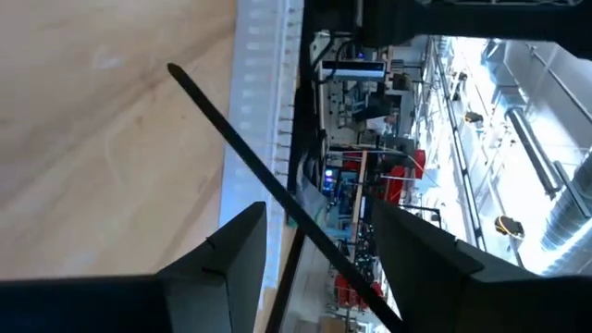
- the pale wooden tabletop at (103, 139) vs the white slotted plastic channel at (264, 55), which is further away
- the white slotted plastic channel
- Of the two, pixel (529, 265) and pixel (426, 289), which is closest to the camera?
- pixel (426, 289)
- What distance separates pixel (446, 175) from the camera (centimeters)?
- 384.9 cm
- Say the depth of pixel (389, 27). Give it in centimeters.
- 40.0 cm
- For my depth test, please say which of pixel (474, 25) and pixel (112, 13) is the farther object.
- pixel (474, 25)
- Give the 3D distance separating the pale wooden tabletop at (103, 139) and the white slotted plastic channel at (264, 55). Give it in centimeters.
- 15.7 cm
